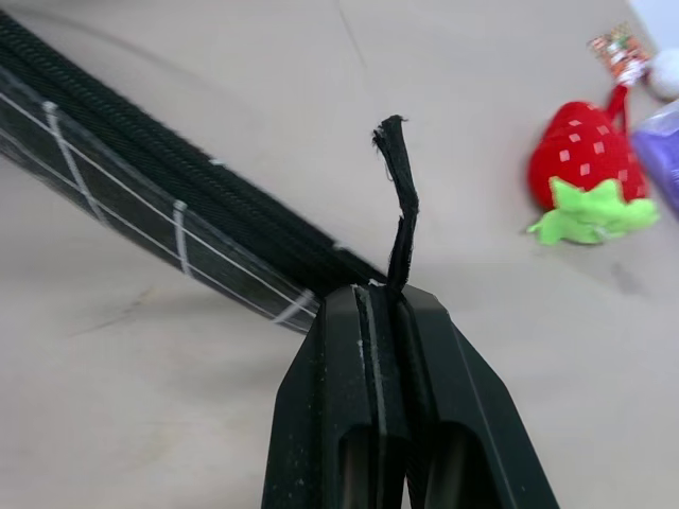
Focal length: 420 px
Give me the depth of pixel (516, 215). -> 30.8 cm
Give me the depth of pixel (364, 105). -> 29.8 cm
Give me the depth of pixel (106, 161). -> 10.5 cm
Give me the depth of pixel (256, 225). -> 10.3 cm
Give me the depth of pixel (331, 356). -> 6.6 cm
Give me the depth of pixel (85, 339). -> 19.0 cm
